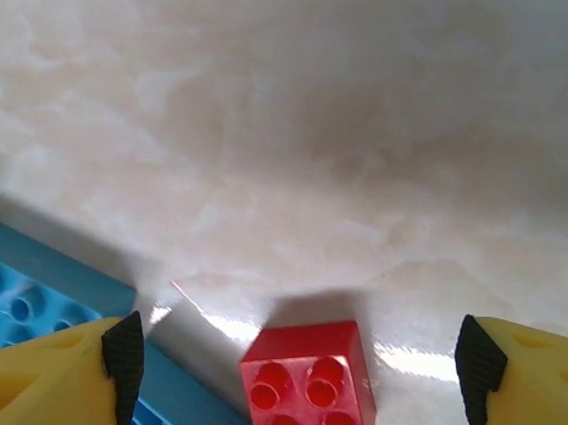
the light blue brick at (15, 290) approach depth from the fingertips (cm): 5
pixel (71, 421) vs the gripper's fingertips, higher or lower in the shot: lower
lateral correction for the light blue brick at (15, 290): left
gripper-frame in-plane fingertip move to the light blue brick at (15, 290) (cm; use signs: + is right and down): (-9, 3)
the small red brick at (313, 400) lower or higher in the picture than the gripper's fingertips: lower
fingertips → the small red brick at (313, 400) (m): 0.04
